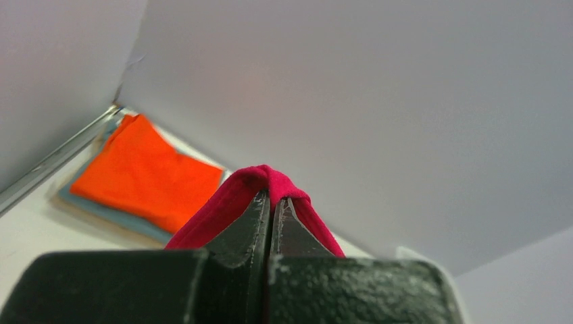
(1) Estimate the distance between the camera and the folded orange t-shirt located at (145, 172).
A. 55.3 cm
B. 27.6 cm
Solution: A.
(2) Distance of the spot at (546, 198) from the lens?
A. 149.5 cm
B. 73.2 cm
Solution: B.
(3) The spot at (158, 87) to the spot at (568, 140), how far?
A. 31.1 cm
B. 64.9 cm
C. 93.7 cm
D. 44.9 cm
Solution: C.
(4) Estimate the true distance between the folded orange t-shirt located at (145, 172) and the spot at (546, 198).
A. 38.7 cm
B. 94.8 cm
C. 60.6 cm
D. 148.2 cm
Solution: B.
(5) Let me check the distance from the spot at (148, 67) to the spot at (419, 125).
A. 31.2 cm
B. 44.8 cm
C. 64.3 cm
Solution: C.
